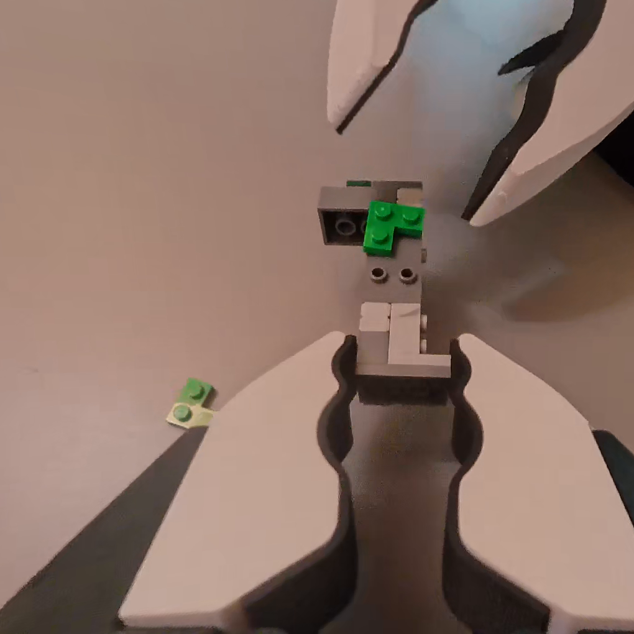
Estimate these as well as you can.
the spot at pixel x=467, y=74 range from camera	25.2 cm
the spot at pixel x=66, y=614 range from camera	6.4 cm
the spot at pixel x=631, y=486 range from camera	7.0 cm
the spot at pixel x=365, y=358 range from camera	12.6 cm
